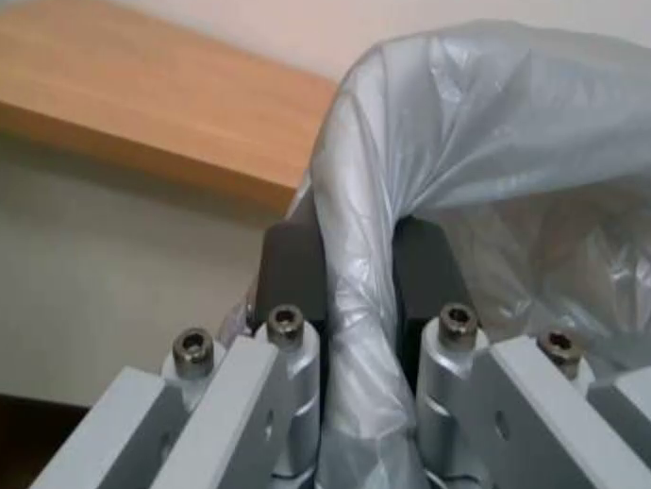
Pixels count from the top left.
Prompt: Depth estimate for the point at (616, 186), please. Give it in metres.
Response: The depth is 0.154 m.

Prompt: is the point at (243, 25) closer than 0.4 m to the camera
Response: no

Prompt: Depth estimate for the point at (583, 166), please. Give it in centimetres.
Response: Maybe 13.9 cm.

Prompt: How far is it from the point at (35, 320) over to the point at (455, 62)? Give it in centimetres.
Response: Somewhere around 28.7 cm.

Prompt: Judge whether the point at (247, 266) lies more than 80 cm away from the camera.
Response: no

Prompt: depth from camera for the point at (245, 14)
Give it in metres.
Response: Close to 0.564 m.

